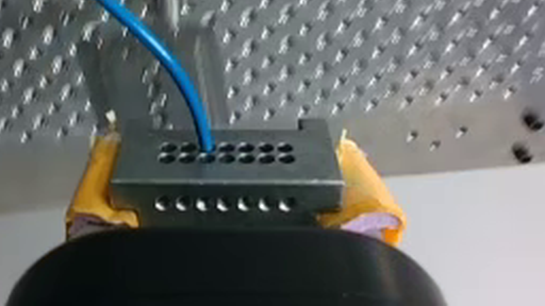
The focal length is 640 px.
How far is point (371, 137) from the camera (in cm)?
39.3
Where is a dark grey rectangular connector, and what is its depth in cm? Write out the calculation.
Pixel: (267, 181)
Endpoints: (113, 173), (339, 173)
Apparent size = 339 - 113 = 226 px
Actual size: about 4.0 cm
Distance from the camera = focal length * actual size / apparent size = 640 * 4.0 / 226 = 11.3 cm
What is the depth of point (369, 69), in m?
0.36
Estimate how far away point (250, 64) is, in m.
0.35
